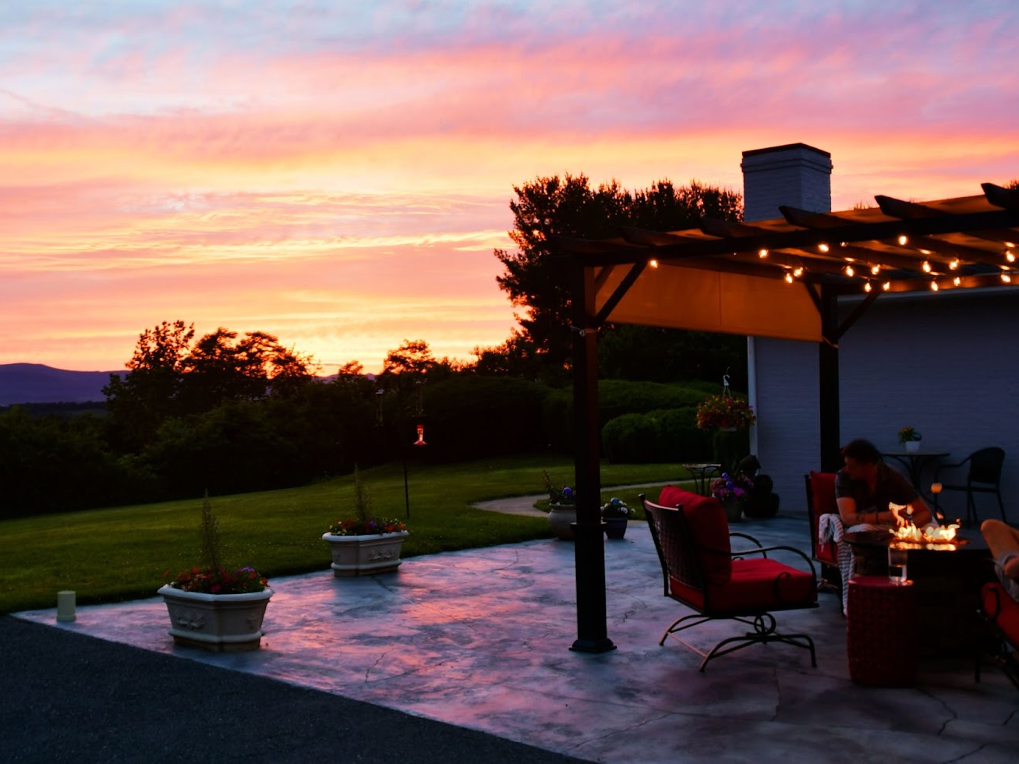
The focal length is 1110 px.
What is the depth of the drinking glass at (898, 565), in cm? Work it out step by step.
Endpoints: (898, 548), (897, 584)
Real span ~ 22.0 cm
Span in pixels = sqrt((898 - 897)**2 + (584 - 548)**2) = 36 px
Distance = focal length * real span / span in pixels = 1110 * 22.0 / 36 = 678.3 cm
